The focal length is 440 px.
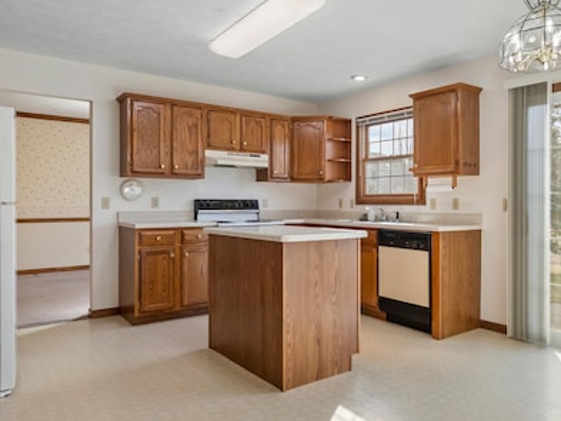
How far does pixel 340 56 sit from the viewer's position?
4.01 metres

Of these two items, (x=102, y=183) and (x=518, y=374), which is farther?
(x=102, y=183)

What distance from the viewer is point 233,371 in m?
3.08

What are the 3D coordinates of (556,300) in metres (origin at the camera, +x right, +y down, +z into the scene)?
(2.27, 0.74, 3.40)

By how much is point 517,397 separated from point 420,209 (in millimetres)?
2370

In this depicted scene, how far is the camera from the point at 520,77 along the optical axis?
11.3ft

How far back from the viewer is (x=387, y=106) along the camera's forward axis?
4.92 meters

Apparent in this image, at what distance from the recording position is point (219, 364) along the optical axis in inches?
127

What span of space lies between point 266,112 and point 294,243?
10.4ft

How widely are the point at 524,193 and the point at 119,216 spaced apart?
3.91 meters

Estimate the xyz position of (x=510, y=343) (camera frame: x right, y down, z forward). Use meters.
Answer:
(1.89, 1.09, 3.45)

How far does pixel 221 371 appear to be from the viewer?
10.1 feet

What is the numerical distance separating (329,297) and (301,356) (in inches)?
15.7

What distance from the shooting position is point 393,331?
3865mm

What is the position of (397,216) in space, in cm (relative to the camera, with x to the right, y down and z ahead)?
(131, 6, 479)

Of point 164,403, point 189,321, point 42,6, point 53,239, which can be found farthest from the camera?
point 53,239

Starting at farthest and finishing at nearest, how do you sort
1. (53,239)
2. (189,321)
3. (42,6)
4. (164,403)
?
(53,239), (189,321), (42,6), (164,403)

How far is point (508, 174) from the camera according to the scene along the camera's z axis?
3588 mm

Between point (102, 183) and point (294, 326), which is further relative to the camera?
point (102, 183)

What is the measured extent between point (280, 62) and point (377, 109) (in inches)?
55.2

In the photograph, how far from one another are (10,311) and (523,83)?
3.98m

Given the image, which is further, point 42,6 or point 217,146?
point 217,146

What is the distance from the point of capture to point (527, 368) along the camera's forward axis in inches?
114
